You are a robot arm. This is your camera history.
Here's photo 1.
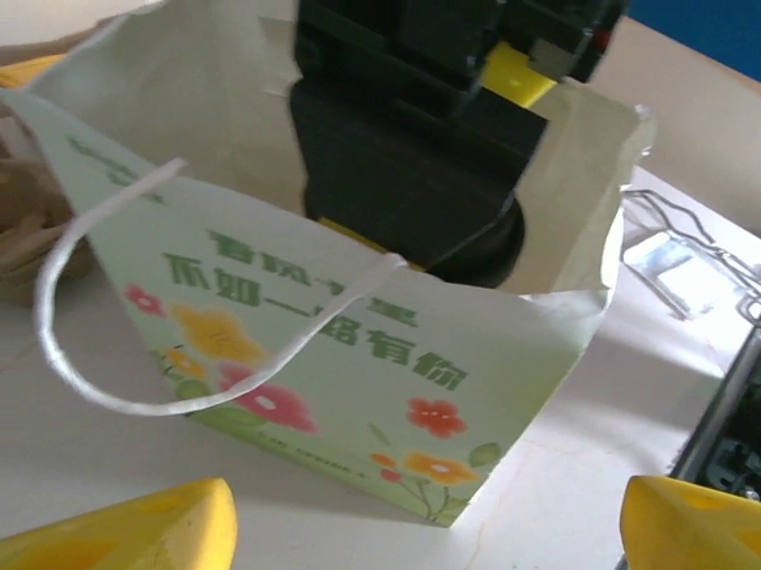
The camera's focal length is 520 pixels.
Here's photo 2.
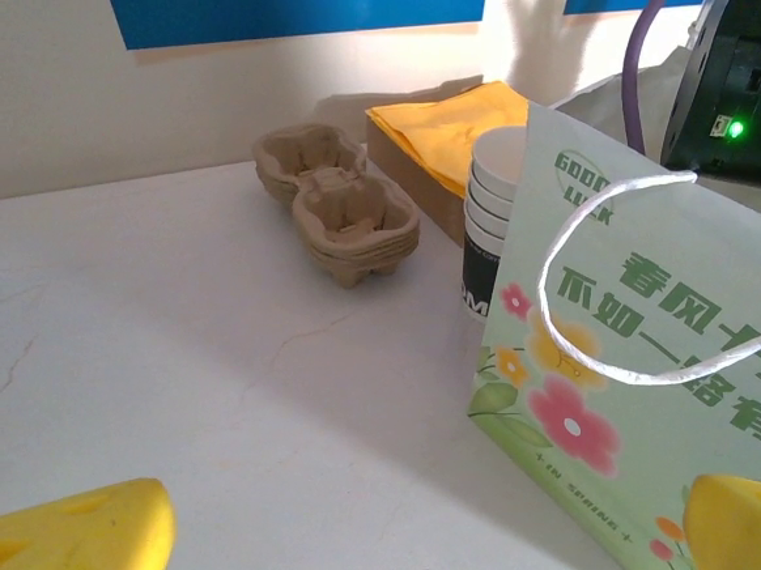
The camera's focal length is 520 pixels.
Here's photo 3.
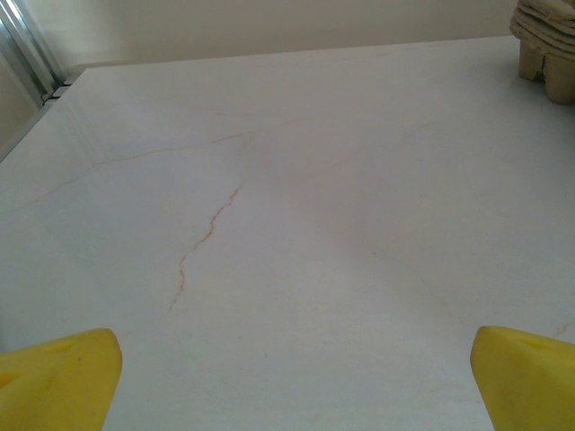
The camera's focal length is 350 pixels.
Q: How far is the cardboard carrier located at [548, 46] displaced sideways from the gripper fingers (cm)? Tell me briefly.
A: It's 18.6 centimetres to the right.
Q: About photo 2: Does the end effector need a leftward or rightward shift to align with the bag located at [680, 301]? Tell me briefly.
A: That's right.
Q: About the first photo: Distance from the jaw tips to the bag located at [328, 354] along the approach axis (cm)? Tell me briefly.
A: Approximately 11.8 centimetres.
